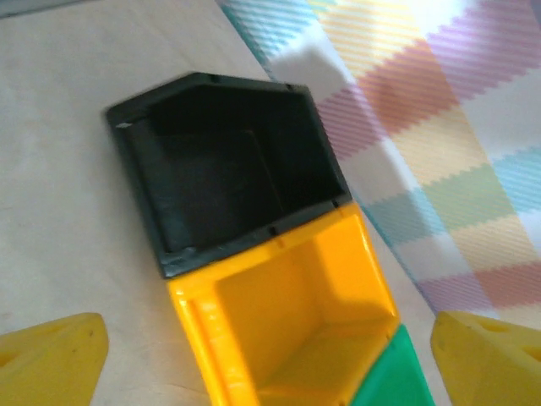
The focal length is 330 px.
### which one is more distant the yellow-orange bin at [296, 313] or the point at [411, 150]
the point at [411, 150]

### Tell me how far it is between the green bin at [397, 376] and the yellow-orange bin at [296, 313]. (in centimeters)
approximately 10.1 cm

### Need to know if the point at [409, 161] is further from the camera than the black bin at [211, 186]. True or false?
true

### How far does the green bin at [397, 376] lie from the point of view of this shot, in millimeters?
approximately 272 mm

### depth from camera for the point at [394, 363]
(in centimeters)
approximately 27.3 cm

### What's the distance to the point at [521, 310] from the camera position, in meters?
approximately 0.512 m

